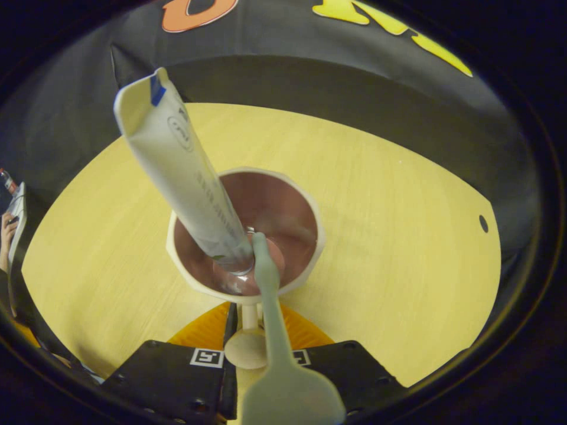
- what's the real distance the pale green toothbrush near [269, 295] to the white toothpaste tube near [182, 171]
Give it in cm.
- 6.5 cm.
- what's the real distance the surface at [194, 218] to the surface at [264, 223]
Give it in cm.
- 7.8 cm.
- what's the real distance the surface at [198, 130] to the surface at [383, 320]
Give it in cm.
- 45.0 cm.
